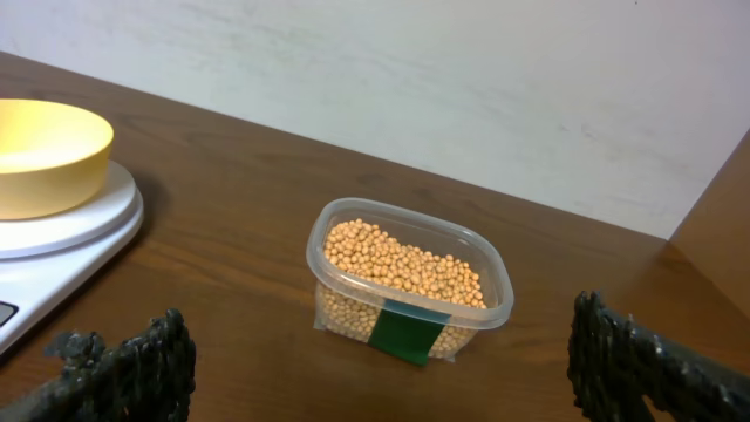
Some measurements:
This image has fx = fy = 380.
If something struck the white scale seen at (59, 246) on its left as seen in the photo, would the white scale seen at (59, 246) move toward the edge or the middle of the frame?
the middle

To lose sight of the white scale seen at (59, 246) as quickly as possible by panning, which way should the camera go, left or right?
right

